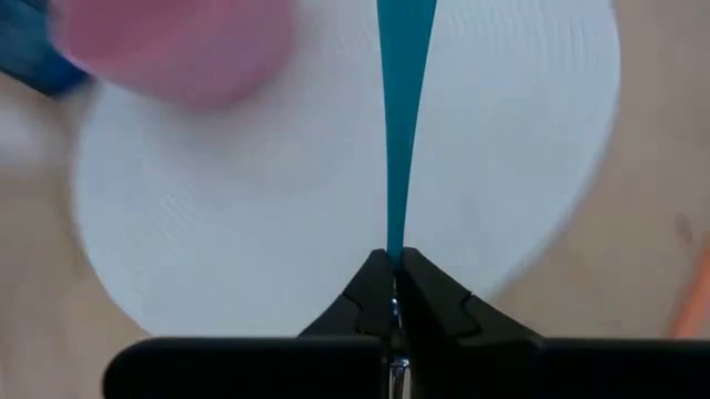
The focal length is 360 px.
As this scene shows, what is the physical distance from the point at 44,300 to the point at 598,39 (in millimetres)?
363

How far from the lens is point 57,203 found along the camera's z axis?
0.261 m

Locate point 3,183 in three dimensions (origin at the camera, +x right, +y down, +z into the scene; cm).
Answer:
(-28.2, -1.5, 28.6)

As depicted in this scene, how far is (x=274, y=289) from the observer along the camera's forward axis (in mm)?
187

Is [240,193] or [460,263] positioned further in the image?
[240,193]

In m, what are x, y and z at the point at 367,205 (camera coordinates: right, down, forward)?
(0.006, 0.002, 0.189)

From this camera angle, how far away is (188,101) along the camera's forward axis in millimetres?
234

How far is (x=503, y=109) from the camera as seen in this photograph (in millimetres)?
184

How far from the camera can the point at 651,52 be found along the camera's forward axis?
175mm

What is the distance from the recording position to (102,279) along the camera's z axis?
22.2cm

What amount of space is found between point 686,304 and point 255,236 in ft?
0.645

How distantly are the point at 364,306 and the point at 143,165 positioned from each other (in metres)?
0.233

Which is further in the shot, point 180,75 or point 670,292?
point 180,75

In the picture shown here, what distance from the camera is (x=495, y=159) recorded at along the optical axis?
17.7 cm

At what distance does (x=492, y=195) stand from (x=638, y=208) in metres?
0.061

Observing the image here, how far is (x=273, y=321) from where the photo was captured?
181 millimetres

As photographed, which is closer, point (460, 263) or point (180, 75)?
point (460, 263)
